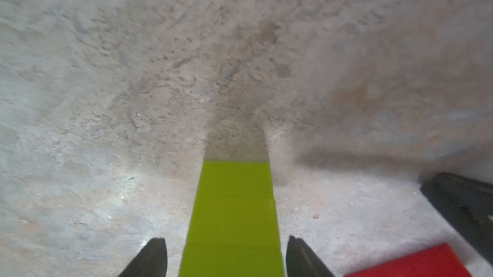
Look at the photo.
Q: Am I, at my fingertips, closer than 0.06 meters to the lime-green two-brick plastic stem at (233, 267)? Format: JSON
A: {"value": true}
